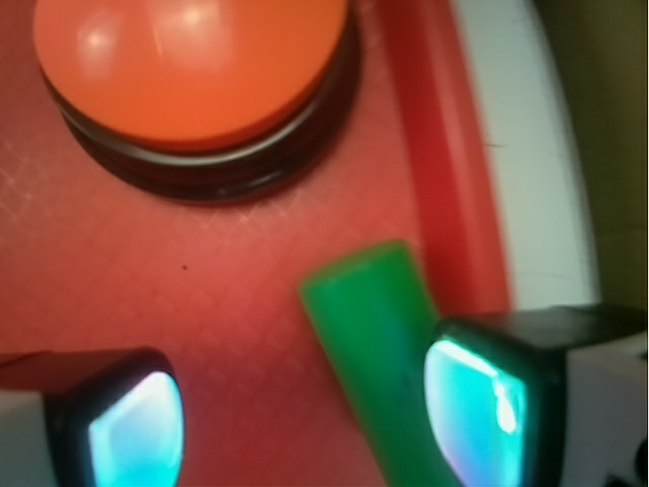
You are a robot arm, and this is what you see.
**Question:** From the camera, how far is point (209, 222) (inches)? Roughly is fine. Answer in JSON.
**Answer:** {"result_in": 4}

**Question:** For this image, determine the depth of point (133, 274). Measure in inches. Roughly is fine. Answer in JSON.
**Answer:** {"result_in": 4}

**Question:** What's the depth to point (46, 101) (inches)? Roughly is fine. Answer in JSON.
**Answer:** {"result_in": 4}

**Question:** distance from camera to point (172, 244) (inches)? Roughly is fine. Answer in JSON.
**Answer:** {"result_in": 4}

